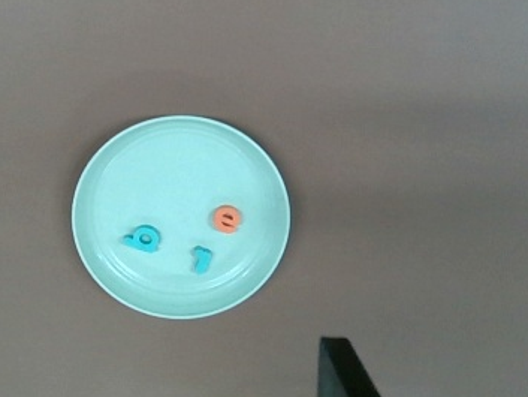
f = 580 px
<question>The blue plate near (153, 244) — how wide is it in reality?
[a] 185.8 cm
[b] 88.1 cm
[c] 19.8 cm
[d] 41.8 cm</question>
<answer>[c] 19.8 cm</answer>
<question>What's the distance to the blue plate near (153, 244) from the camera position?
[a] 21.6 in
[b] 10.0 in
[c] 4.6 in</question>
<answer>[a] 21.6 in</answer>
